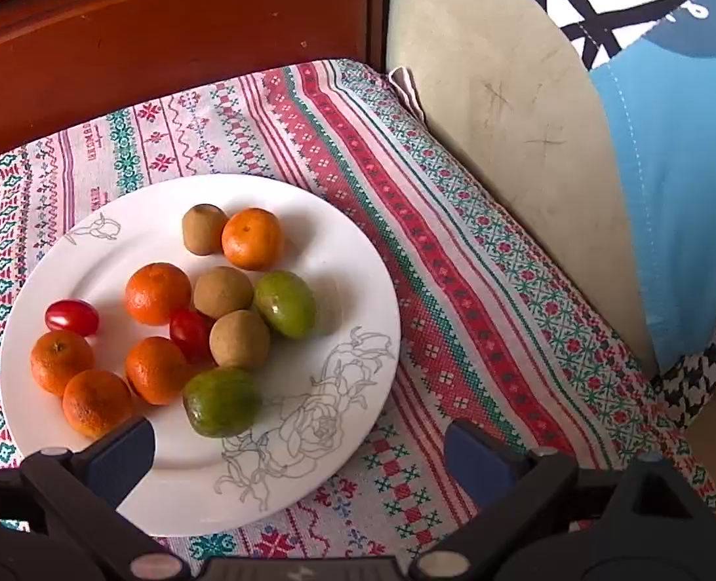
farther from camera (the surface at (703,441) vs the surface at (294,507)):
The surface at (703,441).
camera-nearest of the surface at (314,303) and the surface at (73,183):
The surface at (314,303).
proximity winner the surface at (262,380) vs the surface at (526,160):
The surface at (262,380).
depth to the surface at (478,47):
27.1cm.
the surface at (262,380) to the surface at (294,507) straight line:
6.0cm.
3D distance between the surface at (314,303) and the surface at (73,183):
20.8cm.
